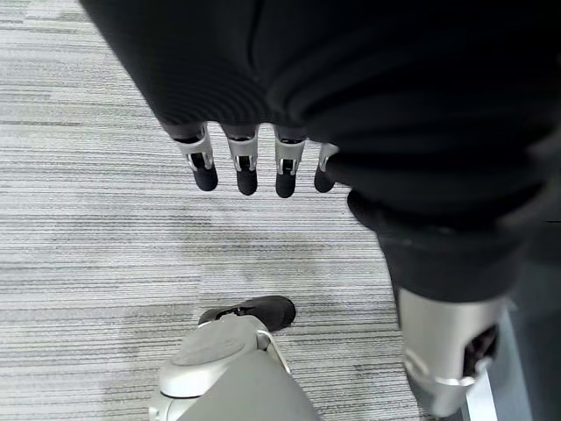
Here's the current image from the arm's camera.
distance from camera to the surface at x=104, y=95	63.4 cm.
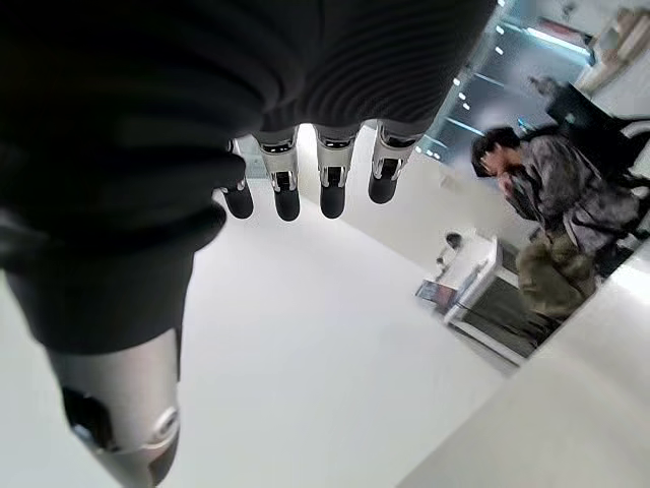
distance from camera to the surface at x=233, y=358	96.8 cm.
